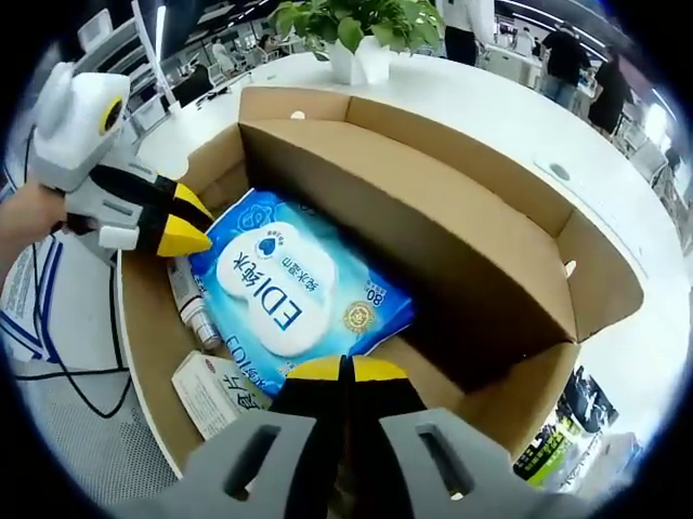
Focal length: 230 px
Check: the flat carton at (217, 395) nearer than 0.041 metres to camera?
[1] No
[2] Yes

1

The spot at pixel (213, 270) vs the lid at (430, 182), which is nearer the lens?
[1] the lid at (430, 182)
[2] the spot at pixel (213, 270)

1

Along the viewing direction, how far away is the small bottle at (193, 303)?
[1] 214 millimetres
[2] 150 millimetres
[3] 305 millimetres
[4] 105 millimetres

2

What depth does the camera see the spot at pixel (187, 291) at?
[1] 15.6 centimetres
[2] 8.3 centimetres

1

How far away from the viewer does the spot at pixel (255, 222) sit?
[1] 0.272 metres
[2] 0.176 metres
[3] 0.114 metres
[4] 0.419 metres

2

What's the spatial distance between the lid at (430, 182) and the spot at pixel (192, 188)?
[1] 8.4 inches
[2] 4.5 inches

1

